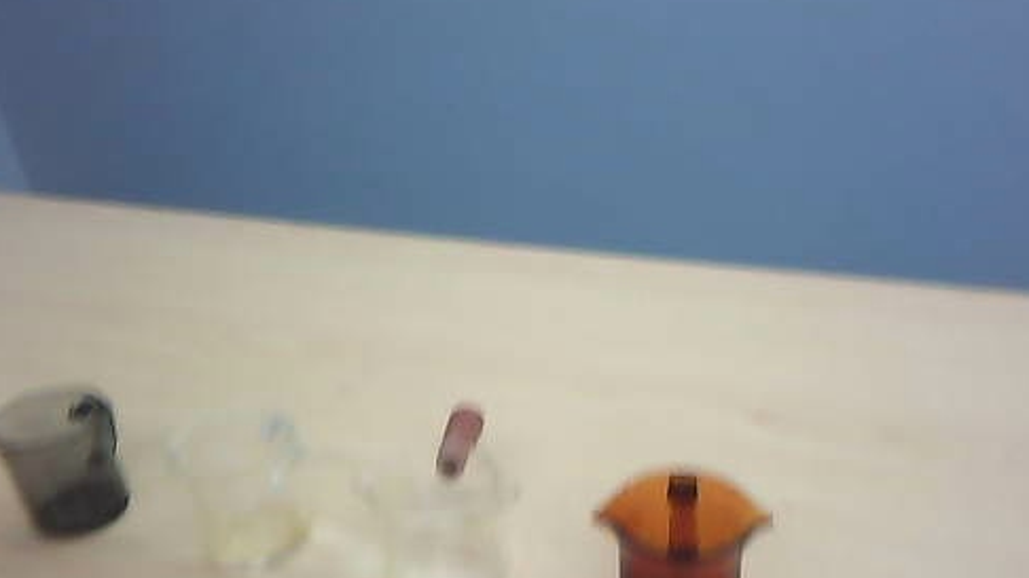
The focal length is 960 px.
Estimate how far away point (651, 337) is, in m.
0.633
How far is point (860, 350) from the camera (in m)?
0.600
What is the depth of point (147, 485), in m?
0.539
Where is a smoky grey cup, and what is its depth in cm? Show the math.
Position in the image: (62, 464)
Endpoints: (40, 391), (68, 537)
Span in pixels = √((68 − 40)² + (537 − 391)²) = 149 px
Real span ≈ 8.0 cm
Distance from the camera = focal length × real span ÷ span in pixels = 960 × 8.0 ÷ 149 = 51.5 cm
